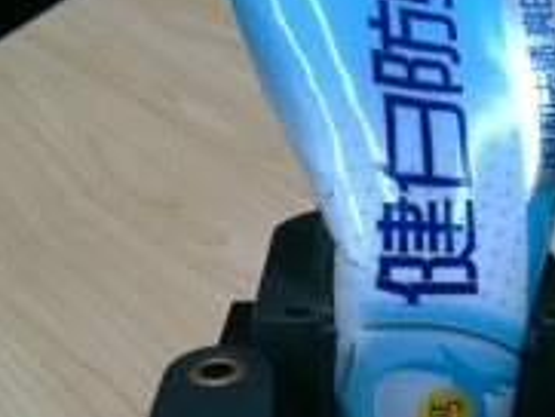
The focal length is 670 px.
Comparing the toothpaste tube located at (x=433, y=154) and the spot at pixel (x=4, y=259), the more distant object is the spot at pixel (x=4, y=259).
Comparing how far the spot at pixel (x=535, y=357) and the spot at pixel (x=167, y=280) are from the camera, the farther is the spot at pixel (x=167, y=280).
The distance from the camera to the spot at pixel (x=124, y=338) comes out to 35 cm.
Taking depth into account, the toothpaste tube located at (x=433, y=154) and the spot at pixel (x=4, y=259) are 37 cm apart.
The distance from the camera to the spot at pixel (x=390, y=56) comes out to 8 cm.
In this image, the depth of the spot at pixel (x=535, y=387) is roughly 8 cm.
